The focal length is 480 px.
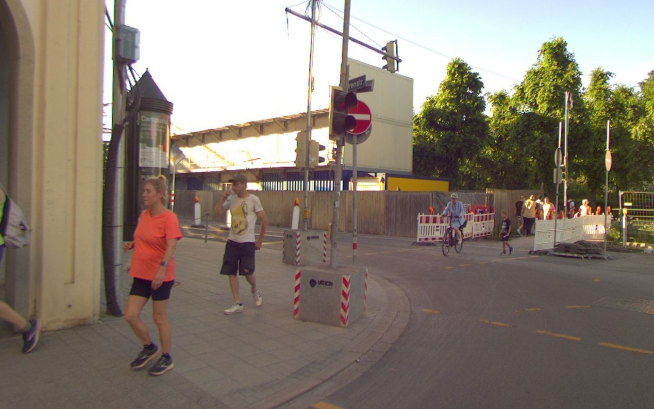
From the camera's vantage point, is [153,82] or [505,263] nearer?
[505,263]

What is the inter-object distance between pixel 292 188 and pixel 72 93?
23290mm

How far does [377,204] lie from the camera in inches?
878

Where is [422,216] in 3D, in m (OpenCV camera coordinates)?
(3.39, 0.41, 16.83)

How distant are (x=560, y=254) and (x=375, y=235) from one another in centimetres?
799

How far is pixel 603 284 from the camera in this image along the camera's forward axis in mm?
8672

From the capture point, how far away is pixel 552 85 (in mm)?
24762

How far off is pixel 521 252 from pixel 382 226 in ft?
27.3

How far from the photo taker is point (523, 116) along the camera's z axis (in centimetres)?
2604

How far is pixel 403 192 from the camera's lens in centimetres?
2123

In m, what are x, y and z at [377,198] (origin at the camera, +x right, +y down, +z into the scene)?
(2.36, -0.26, 22.33)

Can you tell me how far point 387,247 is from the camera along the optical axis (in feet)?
49.4

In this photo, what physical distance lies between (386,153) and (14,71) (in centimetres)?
2358

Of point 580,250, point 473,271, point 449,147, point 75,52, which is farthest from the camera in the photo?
point 449,147

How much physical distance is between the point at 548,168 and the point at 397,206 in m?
10.5

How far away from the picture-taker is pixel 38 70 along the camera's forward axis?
5017 millimetres

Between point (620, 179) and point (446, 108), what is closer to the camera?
point (446, 108)

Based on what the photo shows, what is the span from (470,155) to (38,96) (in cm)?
2825

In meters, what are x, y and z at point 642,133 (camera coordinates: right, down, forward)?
(14.89, -3.23, 21.95)

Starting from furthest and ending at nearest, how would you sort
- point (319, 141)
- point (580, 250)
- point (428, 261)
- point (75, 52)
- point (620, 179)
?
point (620, 179) > point (580, 250) > point (428, 261) > point (319, 141) > point (75, 52)

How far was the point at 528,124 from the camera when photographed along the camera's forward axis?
85.1 ft

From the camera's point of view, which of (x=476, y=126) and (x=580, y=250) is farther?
(x=476, y=126)

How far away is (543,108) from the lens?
25533 mm
